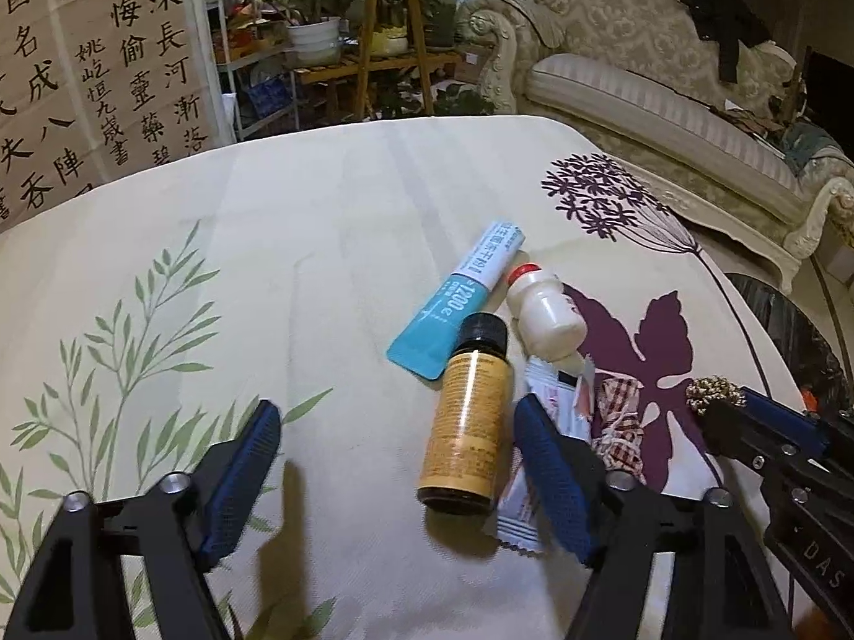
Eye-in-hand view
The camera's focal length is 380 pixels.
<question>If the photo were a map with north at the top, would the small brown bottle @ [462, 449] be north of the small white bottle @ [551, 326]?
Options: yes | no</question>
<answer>no</answer>
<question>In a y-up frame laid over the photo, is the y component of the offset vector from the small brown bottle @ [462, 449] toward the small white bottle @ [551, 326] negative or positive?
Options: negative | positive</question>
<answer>positive</answer>
